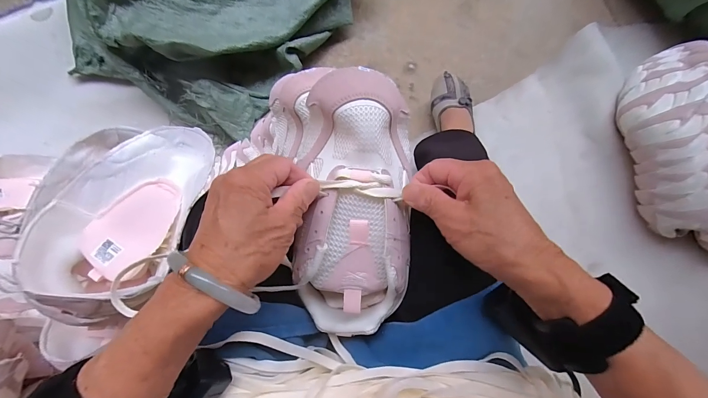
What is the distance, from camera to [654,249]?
2.324ft

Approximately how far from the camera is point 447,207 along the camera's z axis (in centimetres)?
23.0

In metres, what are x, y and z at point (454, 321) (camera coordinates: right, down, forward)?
(0.090, 0.109, 0.283)

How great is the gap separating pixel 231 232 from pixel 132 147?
0.29 m

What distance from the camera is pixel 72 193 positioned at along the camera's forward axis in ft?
1.21

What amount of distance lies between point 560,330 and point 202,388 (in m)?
0.24

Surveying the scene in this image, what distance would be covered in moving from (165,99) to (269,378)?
0.65m

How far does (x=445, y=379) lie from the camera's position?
254 mm

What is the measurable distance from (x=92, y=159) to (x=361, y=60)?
600mm

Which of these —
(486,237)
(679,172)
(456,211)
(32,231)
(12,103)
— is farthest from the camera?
(12,103)

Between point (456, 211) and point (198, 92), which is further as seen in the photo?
point (198, 92)

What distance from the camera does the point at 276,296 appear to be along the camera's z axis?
11.30 inches

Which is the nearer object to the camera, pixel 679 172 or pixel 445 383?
pixel 445 383

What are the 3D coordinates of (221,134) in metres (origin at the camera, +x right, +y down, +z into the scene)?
(-0.287, -0.141, 0.689)

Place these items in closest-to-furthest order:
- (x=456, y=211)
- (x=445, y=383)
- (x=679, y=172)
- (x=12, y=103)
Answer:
(x=456, y=211) < (x=445, y=383) < (x=679, y=172) < (x=12, y=103)

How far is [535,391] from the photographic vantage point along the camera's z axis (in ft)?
0.83

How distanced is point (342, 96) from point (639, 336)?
0.25 metres

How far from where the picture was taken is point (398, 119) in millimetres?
287

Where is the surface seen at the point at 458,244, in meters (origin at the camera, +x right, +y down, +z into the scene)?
(0.072, 0.031, 0.217)

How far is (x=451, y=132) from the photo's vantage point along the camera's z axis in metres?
0.63

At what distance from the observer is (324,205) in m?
0.27

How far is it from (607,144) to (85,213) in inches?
37.93

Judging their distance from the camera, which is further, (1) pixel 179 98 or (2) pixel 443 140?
(1) pixel 179 98
